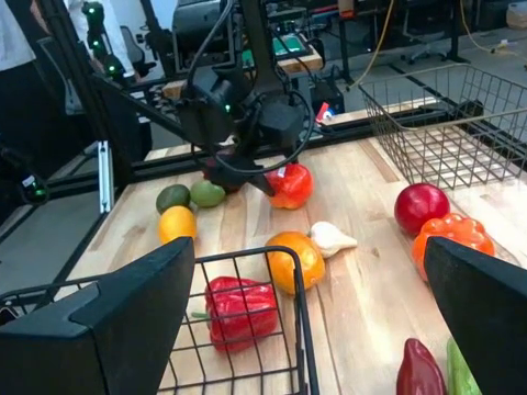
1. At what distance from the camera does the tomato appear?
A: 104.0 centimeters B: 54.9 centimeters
B: 54.9 centimeters
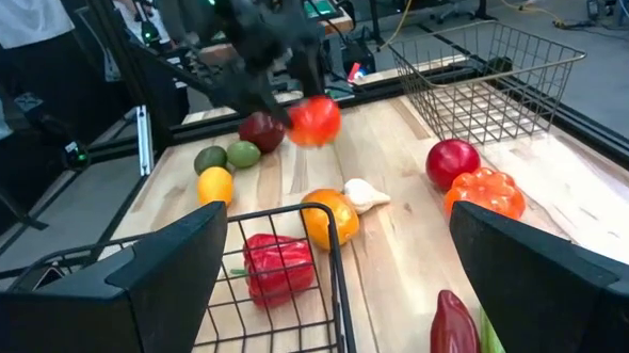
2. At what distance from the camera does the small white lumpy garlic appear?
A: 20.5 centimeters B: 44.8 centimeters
B: 44.8 centimeters
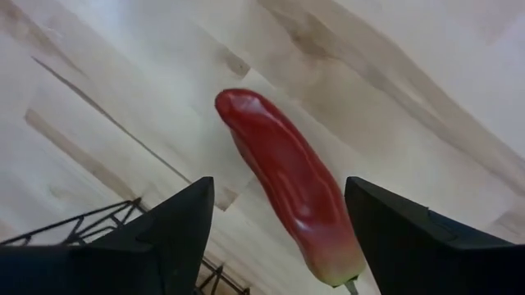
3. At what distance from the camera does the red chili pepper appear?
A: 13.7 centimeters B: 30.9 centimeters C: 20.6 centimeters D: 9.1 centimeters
A: 13.7 centimeters
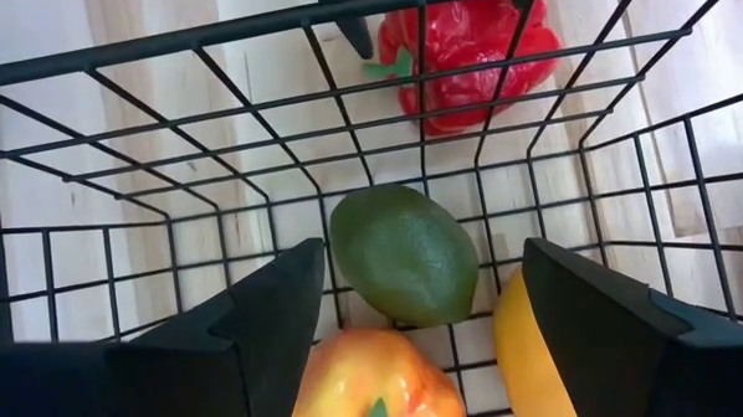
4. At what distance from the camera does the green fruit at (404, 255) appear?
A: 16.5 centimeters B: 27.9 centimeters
A: 16.5 centimeters
